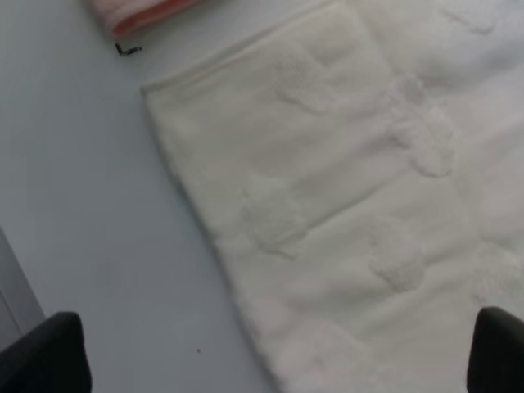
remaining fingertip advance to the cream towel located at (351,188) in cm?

13.6

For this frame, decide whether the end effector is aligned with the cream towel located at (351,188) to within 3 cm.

No.

